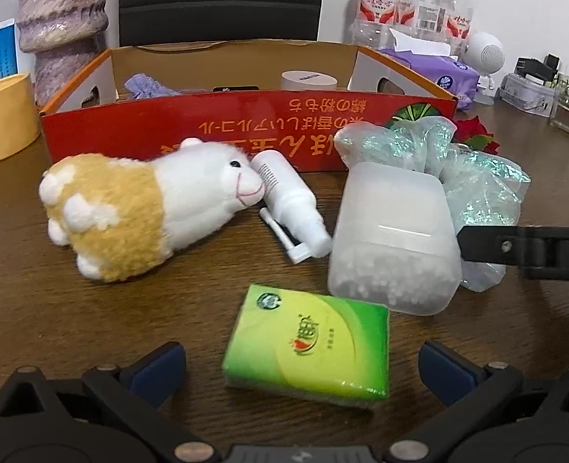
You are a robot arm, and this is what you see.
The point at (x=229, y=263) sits 20.8 cm from the camera.
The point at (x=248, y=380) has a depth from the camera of 13.5 cm.
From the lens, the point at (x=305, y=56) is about 43.9 cm away.
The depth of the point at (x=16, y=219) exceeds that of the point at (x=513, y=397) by 15.7 cm.
